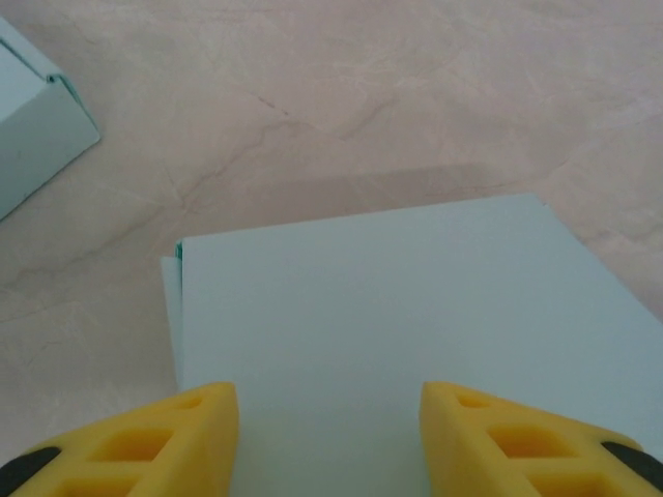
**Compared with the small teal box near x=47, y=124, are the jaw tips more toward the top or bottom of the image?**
bottom

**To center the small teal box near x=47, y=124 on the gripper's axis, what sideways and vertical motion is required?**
110 mm to the left; 47 mm up

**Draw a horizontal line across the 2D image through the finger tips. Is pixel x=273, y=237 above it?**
yes

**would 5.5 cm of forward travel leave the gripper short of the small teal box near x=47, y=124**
yes

